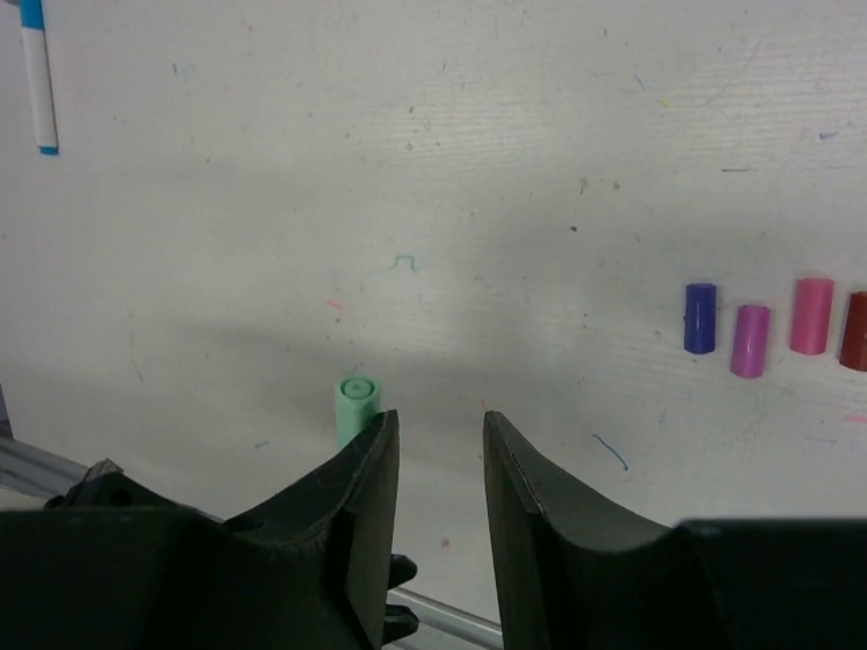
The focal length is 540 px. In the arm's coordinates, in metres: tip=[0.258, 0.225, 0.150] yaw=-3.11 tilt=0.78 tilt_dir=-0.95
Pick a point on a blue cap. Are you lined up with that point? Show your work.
Blue cap: at (699, 321)
Spot straight below the gripper: (575, 309)
Error right in the image ≈ 0.057 m
Error up in the image ≈ 0.001 m
Image right, in the arm's axes = (cos(yaw), sin(yaw)) = (cos(-3.11), sin(-3.11)) = (-1.000, -0.032)
Image up, in the arm's axes = (-sin(yaw), cos(yaw)) = (0.032, -1.000)
Move = error right · image right + error up · image up = 0.057 · (-1.000, -0.032) + 0.001 · (0.032, -1.000) = (-0.057, -0.003) m
Target = tip + move = (0.258, 0.225) + (-0.057, -0.003) = (0.201, 0.222) m
Length of the move = √((-0.057)² + (-0.003)²) = 0.057 m
Lined up (within 0.02 m)? 0.057 ≥ 0.02, so no
